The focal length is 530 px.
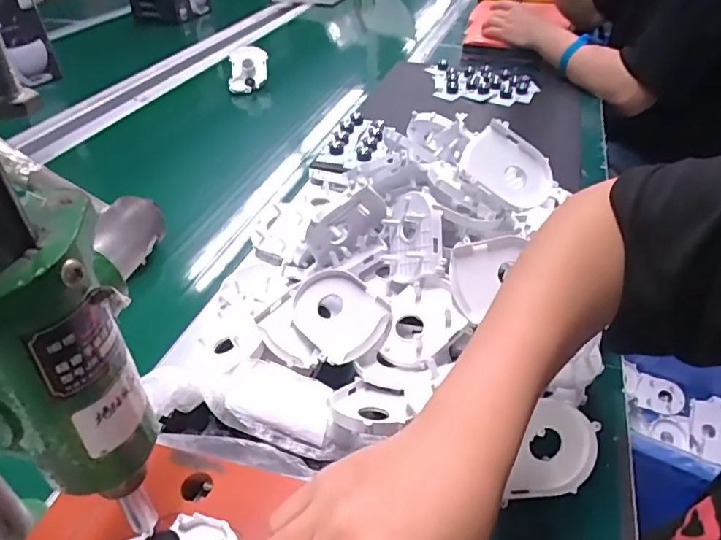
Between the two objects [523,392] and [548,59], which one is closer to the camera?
[523,392]

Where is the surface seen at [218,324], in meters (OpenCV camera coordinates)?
(-0.127, 0.049, 0.474)

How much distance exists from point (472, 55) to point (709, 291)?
0.910 metres

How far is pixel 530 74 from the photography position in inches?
37.12

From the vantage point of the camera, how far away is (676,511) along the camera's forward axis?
0.590m

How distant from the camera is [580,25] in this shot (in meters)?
1.134

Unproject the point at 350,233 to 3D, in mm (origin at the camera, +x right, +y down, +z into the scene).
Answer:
(-10, -36, 515)

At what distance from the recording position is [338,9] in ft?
5.252

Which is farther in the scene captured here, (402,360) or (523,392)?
(402,360)

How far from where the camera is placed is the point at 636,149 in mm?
1043

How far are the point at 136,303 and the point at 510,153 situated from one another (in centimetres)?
42.4

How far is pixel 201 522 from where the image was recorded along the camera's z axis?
0.285 metres

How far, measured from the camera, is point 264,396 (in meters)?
0.399

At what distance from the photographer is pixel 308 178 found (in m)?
0.646

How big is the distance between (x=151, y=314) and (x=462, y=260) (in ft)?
1.176

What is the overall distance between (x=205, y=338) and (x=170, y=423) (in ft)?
0.264

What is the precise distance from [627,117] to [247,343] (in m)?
0.826

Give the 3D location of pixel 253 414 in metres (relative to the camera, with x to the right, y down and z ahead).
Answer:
(-0.078, 0.105, 0.383)

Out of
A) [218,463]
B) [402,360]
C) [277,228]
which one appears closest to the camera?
[218,463]

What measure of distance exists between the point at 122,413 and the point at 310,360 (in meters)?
0.249

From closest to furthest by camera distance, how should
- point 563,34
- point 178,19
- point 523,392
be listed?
point 523,392 < point 563,34 < point 178,19

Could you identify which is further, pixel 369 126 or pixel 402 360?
pixel 369 126

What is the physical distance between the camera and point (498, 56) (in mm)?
1051
